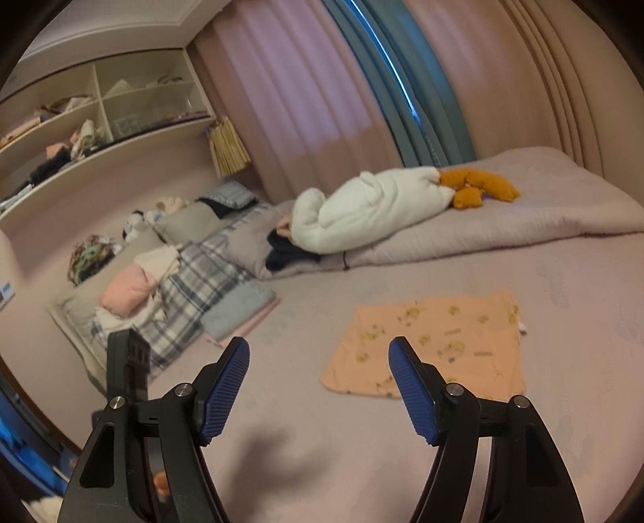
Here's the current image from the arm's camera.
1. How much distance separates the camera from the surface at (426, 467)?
~22.6 centimetres
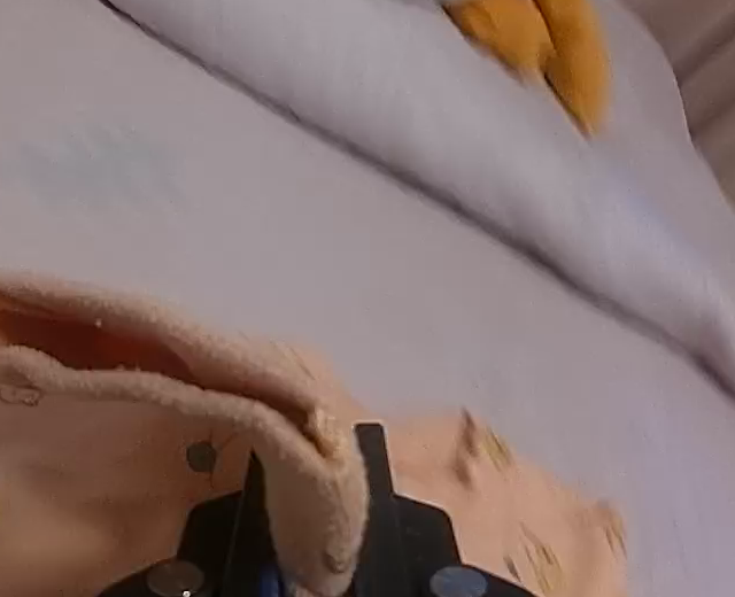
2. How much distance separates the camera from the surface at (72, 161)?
~32.6 centimetres
